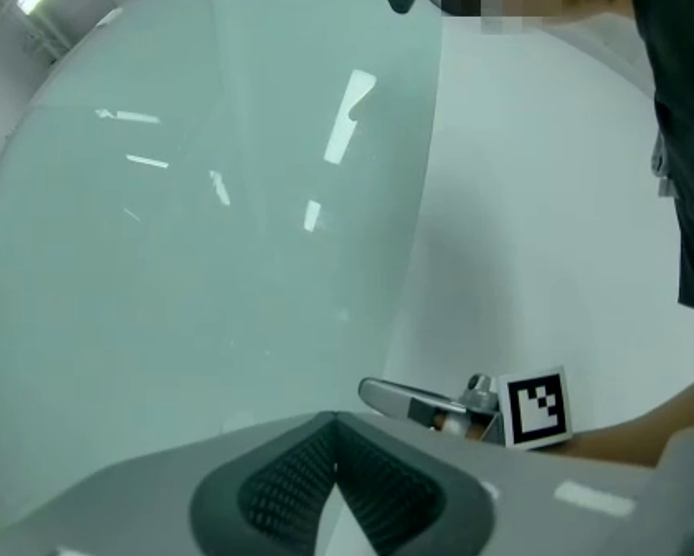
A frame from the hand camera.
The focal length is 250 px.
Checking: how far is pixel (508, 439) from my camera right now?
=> 15.2 centimeters.
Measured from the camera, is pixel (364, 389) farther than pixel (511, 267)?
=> No.
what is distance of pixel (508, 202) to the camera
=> 37.7 centimeters.
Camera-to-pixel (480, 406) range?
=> 18.9 centimeters.
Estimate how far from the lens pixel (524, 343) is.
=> 31.0 centimeters.
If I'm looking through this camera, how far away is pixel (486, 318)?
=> 35.0 centimeters.
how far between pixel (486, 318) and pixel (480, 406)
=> 19.4 centimeters.
